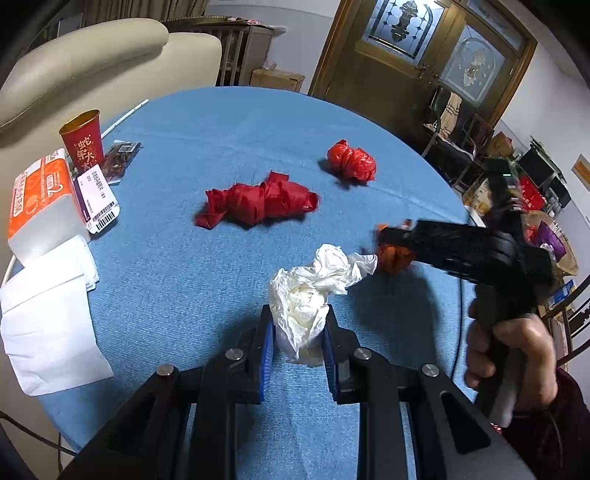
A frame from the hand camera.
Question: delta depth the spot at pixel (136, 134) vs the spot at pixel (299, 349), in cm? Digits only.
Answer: 18.6

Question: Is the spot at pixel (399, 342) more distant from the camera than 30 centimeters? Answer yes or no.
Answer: No

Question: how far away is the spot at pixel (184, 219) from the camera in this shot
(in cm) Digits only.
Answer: 21.4

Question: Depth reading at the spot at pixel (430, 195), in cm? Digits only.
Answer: 39.3

